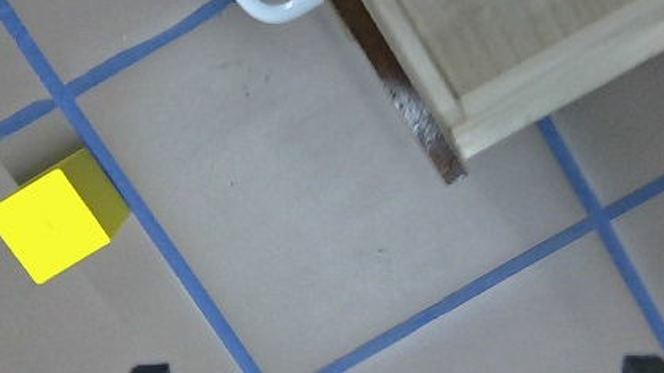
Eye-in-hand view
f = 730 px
1. What is the distance between the camera and the block? Round it.
39 centimetres
2. Do you know how wide the block is? Round it.
6 centimetres
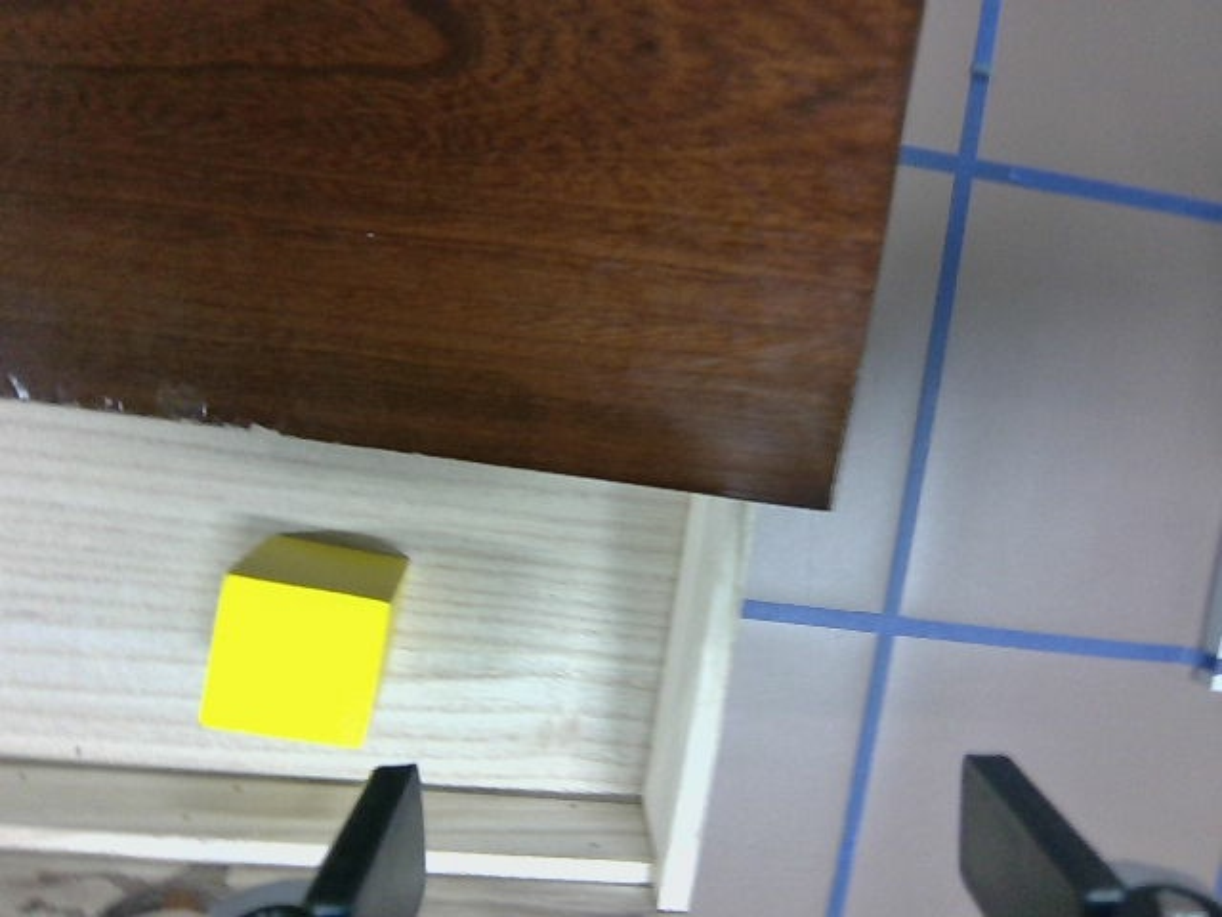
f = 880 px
3. What is the distance between the camera and the block? Round it.
27 centimetres
